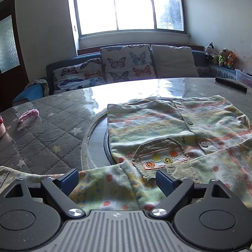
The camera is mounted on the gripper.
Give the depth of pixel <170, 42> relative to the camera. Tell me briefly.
Around 2.19 meters.

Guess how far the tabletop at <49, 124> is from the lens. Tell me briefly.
It's 0.32 meters away.

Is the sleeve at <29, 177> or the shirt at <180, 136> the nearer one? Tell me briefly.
The closer one is the sleeve.

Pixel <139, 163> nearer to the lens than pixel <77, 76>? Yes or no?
yes

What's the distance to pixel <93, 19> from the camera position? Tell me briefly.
Estimated at 2.00 meters.

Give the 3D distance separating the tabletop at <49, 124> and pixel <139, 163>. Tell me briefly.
approx 0.25 meters

